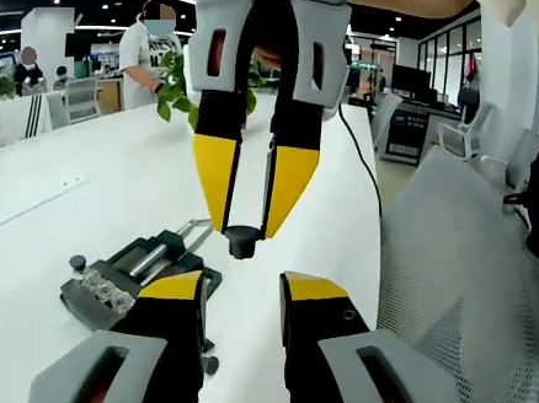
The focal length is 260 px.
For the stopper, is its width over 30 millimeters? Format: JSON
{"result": false}
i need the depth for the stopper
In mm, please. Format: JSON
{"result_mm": 122}
